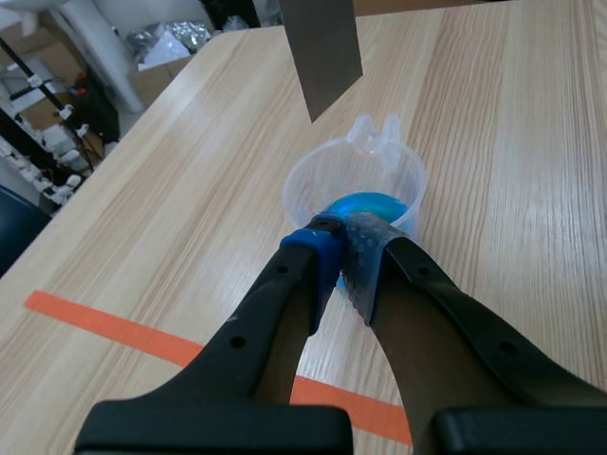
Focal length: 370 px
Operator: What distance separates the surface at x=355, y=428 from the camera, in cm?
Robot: around 23.1cm
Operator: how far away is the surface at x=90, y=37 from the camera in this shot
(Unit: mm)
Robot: around 1974mm
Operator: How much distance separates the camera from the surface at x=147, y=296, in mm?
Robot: around 343mm
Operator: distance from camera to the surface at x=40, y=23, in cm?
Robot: around 194.2cm
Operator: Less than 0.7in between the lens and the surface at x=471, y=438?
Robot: no
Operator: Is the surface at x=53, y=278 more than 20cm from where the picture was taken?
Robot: yes
